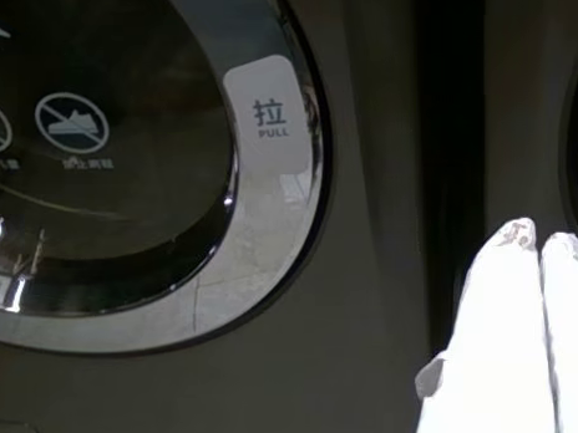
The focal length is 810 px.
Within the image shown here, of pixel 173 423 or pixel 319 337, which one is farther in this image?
pixel 173 423

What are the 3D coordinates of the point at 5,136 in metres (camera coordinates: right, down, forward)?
(-0.218, -0.060, 0.713)

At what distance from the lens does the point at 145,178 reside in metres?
0.718

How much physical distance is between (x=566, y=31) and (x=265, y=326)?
0.418 meters

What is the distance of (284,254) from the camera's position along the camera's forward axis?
73.6 cm

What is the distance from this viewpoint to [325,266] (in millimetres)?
749

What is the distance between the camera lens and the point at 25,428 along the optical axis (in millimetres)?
1019

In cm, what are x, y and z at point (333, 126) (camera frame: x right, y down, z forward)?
(3.5, -6.9, 64.6)

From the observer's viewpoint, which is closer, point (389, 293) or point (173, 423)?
point (389, 293)

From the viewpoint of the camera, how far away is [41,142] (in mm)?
713

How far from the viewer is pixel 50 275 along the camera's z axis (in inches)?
32.46

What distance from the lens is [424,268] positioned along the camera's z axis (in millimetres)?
752

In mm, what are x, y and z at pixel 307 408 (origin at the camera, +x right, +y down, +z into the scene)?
(18, 212, 899)

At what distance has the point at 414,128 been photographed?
65.6 cm

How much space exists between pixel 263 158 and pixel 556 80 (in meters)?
0.237

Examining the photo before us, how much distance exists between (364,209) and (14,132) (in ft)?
0.919

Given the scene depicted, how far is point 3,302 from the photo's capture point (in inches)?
32.87

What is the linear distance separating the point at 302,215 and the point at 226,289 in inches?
4.66

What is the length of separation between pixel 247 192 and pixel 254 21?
153 millimetres

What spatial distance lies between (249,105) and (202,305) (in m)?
0.233
